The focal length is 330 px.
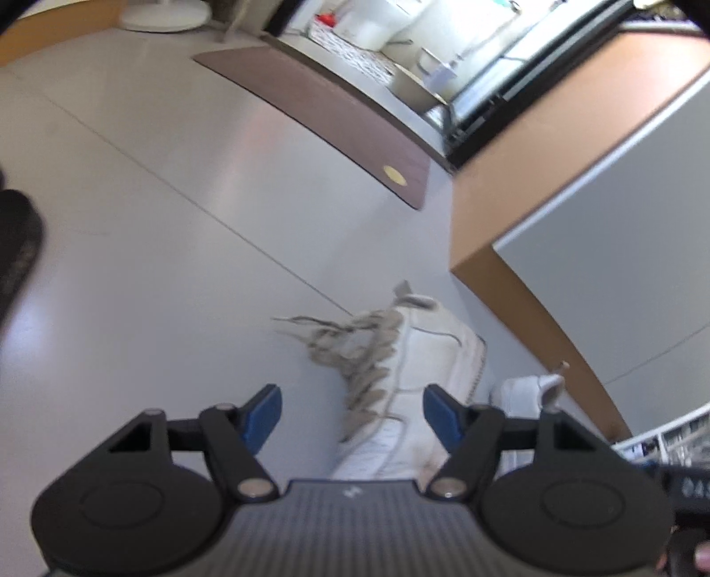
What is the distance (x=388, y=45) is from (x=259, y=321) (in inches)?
99.47

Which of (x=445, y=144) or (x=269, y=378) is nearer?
(x=269, y=378)

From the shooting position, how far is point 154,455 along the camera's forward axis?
0.065 meters

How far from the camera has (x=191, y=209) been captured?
11.99 inches

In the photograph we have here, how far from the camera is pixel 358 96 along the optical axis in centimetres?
78.2

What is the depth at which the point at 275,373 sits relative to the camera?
280 millimetres

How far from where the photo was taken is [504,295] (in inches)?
21.69

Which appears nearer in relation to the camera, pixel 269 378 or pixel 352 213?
pixel 269 378

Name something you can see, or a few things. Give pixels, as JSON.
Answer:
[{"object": "dark shoe", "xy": [18, 249]}, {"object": "rack", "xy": [666, 440]}]

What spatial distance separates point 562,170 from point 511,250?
163 mm

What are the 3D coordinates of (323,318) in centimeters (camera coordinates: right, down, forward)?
(-3.0, 0.5, 34.3)

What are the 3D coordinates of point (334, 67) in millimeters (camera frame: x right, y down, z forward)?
(-55, -743, 787)

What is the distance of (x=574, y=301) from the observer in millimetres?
497

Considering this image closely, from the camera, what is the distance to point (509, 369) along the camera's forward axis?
1.742 feet

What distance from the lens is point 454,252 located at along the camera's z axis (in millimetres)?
579

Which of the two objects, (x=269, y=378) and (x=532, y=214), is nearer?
(x=269, y=378)

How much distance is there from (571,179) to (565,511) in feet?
1.617

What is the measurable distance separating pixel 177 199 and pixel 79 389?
0.216 m
